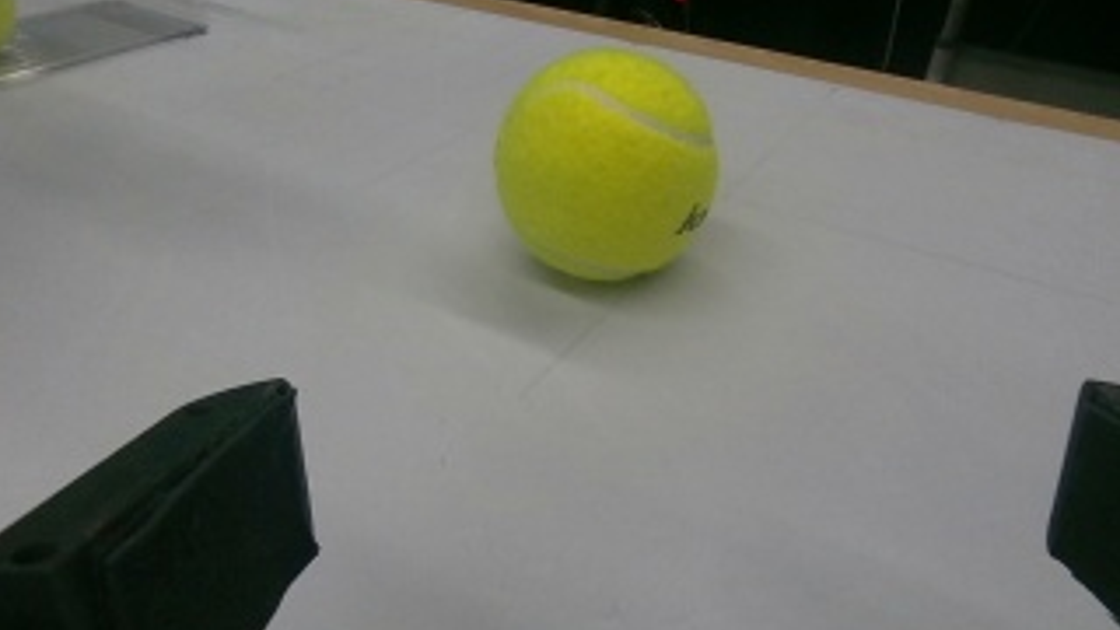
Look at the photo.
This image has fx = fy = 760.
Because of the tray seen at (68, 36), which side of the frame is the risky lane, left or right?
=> Left.
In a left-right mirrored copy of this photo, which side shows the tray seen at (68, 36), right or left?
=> Right.
